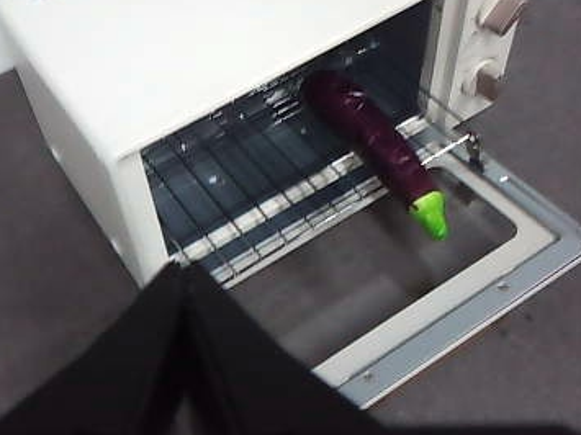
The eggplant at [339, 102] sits 58.4 cm from the camera.
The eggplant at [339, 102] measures 3.2 cm across.
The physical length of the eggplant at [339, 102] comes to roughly 15.3 cm.
